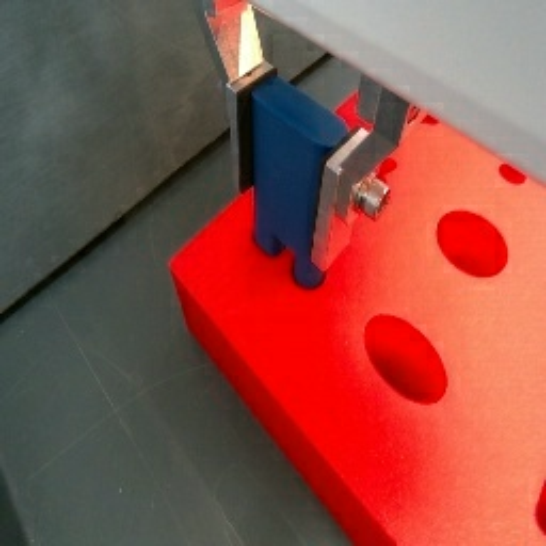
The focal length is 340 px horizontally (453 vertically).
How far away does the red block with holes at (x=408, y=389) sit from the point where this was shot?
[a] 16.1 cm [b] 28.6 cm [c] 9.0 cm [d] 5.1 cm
a
